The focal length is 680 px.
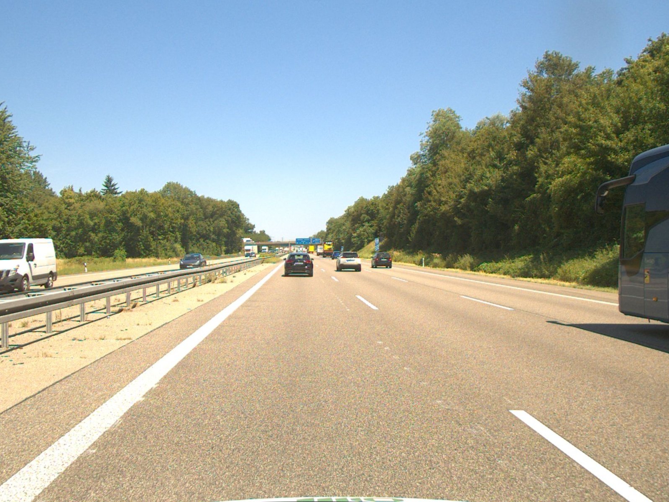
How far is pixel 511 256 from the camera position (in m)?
54.4

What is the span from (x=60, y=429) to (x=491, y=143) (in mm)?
67471

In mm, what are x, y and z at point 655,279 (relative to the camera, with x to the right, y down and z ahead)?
(5902, 504, 12585)

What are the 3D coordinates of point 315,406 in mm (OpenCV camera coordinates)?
(-190, 1521, 6930)

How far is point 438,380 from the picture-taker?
27.7 feet

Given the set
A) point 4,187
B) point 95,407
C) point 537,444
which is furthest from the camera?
point 4,187

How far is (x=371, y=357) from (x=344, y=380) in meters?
2.03

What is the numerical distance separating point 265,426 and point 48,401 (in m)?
2.57

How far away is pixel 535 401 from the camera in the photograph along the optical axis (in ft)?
23.9

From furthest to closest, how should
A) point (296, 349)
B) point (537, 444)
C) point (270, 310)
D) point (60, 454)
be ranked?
point (270, 310) → point (296, 349) → point (537, 444) → point (60, 454)

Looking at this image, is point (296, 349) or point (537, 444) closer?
point (537, 444)

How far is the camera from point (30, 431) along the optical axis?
230 inches

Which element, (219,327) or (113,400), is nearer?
(113,400)

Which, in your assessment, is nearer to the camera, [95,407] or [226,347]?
[95,407]

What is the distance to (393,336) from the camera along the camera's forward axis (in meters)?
12.7

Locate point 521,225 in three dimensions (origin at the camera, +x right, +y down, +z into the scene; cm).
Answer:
(1465, -189, 5352)

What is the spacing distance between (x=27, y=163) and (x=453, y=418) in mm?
71067

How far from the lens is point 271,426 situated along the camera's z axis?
608cm

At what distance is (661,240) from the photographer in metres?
12.5

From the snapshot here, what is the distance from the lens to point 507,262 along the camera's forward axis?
48.0 meters

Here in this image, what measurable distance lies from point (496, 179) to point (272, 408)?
5551 centimetres

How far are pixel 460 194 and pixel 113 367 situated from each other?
63705 millimetres

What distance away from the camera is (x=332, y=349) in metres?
10.9
